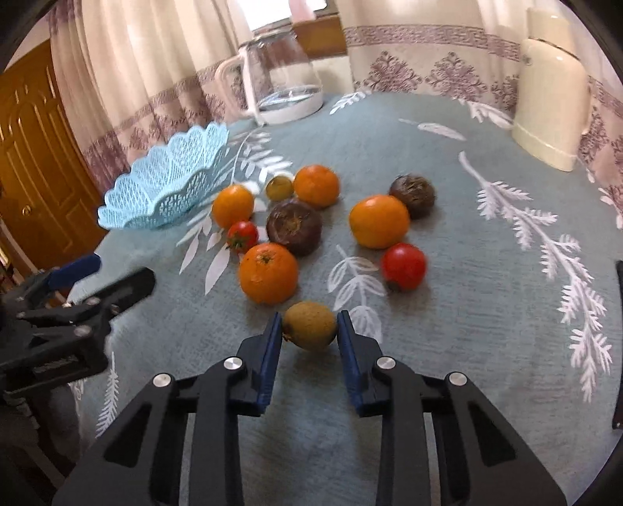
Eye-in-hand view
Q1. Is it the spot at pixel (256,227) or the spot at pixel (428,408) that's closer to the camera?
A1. the spot at pixel (428,408)

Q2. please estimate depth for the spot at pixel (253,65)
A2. approximately 33.1 centimeters

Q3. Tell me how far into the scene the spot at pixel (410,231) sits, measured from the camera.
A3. approximately 17.0 centimeters

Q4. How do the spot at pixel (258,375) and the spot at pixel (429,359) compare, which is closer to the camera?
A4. the spot at pixel (258,375)

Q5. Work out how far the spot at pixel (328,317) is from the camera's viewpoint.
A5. approximately 11.6 centimeters

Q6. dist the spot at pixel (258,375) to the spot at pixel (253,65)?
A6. approximately 48.0 centimeters

